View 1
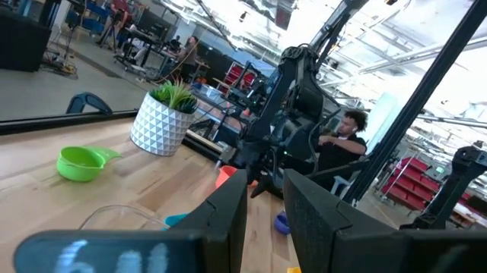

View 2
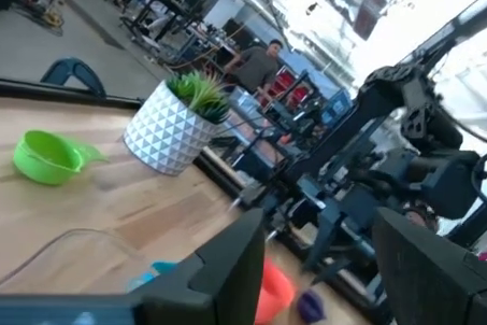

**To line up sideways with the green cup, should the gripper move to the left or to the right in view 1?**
left

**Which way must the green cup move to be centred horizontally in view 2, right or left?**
right

